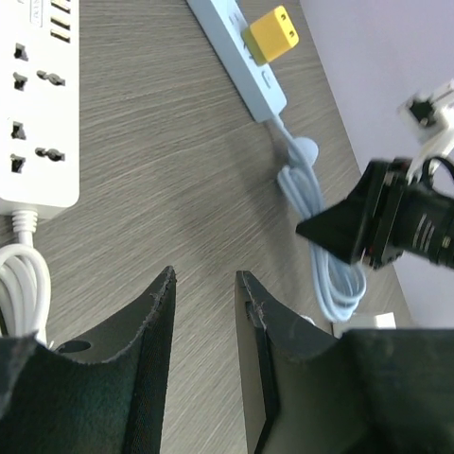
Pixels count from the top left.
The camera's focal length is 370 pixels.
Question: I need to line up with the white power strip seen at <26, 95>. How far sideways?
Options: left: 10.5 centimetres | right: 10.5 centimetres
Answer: left: 10.5 centimetres

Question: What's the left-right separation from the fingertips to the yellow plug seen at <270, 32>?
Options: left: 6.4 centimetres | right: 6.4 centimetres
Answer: right: 6.4 centimetres

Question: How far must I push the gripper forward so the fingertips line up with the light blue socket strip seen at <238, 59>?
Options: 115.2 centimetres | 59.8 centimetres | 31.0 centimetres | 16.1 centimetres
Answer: 31.0 centimetres

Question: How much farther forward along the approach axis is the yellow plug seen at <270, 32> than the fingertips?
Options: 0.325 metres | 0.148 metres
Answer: 0.325 metres

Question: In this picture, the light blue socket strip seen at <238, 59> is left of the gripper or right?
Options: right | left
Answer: right

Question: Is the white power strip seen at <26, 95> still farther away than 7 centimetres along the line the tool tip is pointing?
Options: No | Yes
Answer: Yes

